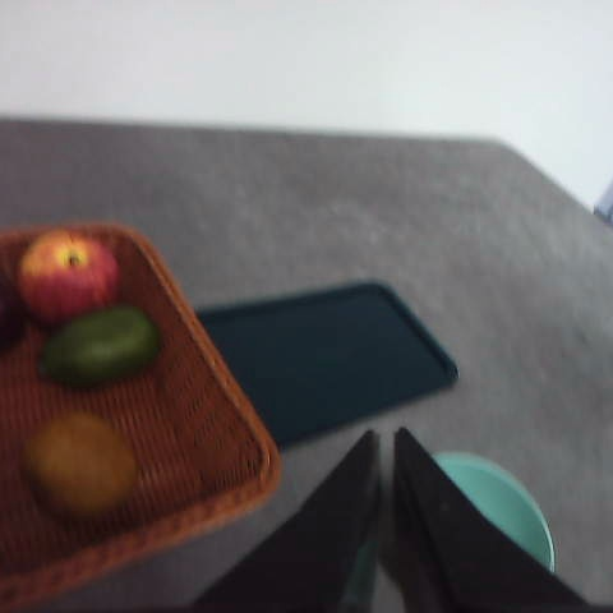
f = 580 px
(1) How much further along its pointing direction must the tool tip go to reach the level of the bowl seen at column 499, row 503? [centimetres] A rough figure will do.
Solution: ~28 cm
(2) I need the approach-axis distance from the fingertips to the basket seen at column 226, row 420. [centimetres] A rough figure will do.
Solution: ~25 cm
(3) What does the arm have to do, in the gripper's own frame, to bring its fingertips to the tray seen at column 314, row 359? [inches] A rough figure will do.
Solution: left by 3 in, down by 7 in and forward by 16 in
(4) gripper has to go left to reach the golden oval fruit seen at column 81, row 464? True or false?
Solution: true
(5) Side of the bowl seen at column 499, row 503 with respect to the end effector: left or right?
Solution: right
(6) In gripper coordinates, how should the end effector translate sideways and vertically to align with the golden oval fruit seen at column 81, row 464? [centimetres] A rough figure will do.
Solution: left by 18 cm and down by 14 cm
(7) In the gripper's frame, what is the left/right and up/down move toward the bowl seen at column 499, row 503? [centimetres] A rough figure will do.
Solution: right by 9 cm and down by 24 cm
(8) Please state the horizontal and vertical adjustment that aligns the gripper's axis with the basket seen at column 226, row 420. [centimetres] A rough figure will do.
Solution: left by 12 cm and down by 15 cm
